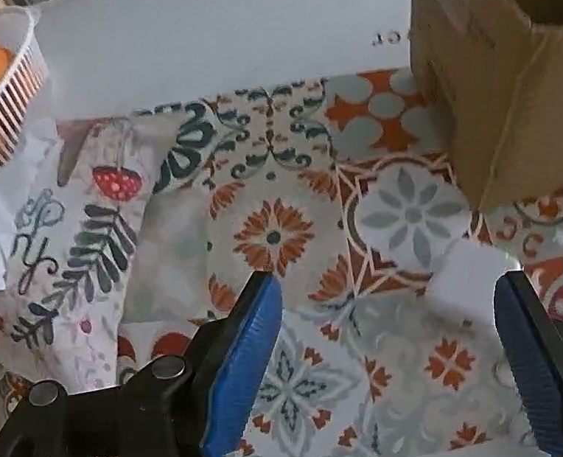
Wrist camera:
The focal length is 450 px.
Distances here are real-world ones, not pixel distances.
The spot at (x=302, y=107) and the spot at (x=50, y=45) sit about 15 in from each other.
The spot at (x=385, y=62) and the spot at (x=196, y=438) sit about 14 in from each other.
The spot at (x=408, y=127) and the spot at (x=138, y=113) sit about 9 in from each other.
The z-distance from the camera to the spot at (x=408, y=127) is 13 in.
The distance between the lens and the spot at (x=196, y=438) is 3 in.
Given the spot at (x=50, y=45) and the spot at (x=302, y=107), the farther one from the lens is the spot at (x=50, y=45).
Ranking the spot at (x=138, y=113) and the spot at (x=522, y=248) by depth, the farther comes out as the spot at (x=138, y=113).
